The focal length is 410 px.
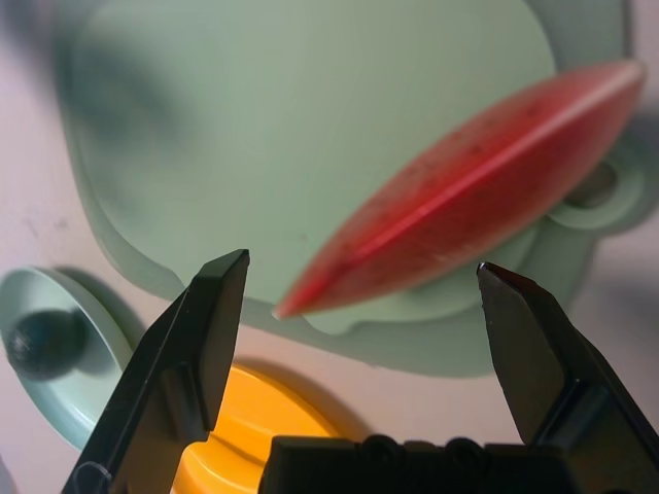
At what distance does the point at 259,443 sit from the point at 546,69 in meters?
0.25

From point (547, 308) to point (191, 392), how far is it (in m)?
0.08

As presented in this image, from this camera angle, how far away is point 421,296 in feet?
0.60

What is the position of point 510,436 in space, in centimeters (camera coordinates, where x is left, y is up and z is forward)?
(-8.1, -8.4, 18.0)

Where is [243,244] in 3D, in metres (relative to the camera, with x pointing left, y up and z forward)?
(0.048, 0.003, 0.227)

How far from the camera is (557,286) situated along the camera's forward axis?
162mm

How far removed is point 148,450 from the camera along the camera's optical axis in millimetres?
72

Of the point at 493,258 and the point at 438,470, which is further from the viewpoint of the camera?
the point at 493,258

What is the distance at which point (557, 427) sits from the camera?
8.0 cm

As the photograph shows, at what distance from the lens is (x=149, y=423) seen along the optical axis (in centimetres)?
7.2

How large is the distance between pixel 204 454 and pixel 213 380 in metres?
0.23

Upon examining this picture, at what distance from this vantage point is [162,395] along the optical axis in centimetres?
7.7

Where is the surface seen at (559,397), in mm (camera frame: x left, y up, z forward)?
(-44, -29, 77)

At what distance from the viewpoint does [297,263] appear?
21.3cm

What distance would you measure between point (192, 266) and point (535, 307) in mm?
213

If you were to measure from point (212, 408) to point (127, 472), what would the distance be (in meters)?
0.03

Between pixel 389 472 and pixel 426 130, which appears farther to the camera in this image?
pixel 426 130

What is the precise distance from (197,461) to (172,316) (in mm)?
242

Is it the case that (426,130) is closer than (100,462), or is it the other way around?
(100,462)

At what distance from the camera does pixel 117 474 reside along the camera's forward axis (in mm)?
62

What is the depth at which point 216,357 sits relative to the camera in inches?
3.70
